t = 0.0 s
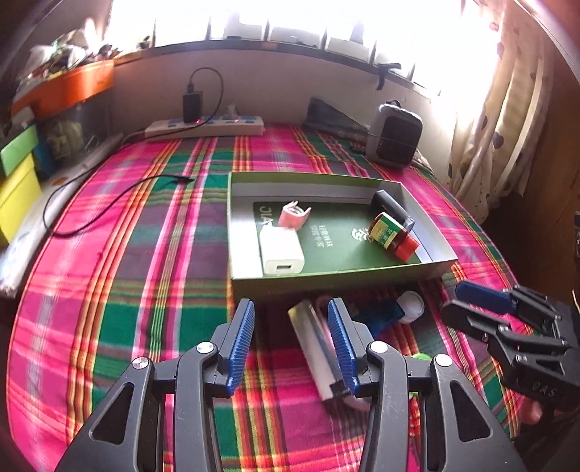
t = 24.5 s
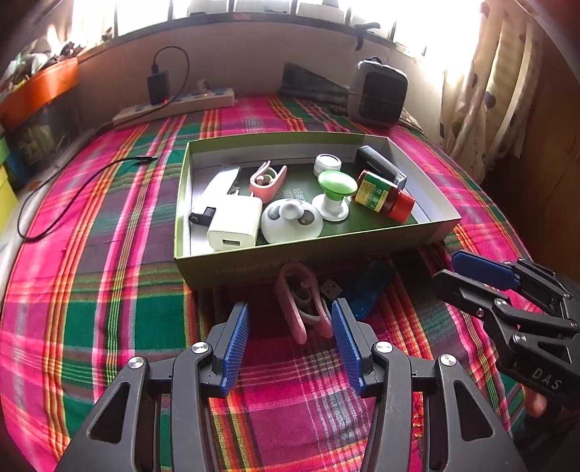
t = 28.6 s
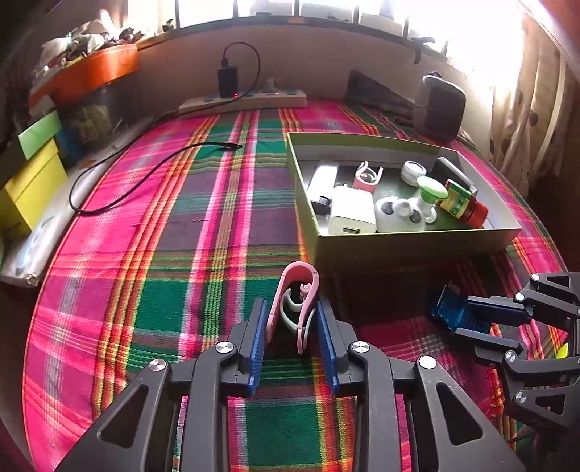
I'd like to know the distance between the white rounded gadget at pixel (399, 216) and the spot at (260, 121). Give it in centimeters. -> around 27.7 cm
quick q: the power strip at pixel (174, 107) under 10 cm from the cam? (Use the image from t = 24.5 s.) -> no
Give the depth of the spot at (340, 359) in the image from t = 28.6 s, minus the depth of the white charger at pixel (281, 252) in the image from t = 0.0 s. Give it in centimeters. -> -11.2 cm
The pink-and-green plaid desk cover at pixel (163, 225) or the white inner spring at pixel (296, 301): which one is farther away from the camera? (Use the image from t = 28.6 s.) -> the pink-and-green plaid desk cover
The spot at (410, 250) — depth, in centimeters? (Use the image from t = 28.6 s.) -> around 13.3 cm
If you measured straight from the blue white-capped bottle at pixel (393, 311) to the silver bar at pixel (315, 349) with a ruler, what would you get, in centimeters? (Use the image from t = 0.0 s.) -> around 7.8 cm
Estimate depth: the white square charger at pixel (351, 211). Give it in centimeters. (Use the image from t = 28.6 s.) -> around 15.2 cm
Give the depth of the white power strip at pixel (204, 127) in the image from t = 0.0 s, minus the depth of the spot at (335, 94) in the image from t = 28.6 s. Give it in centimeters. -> -7.1 cm
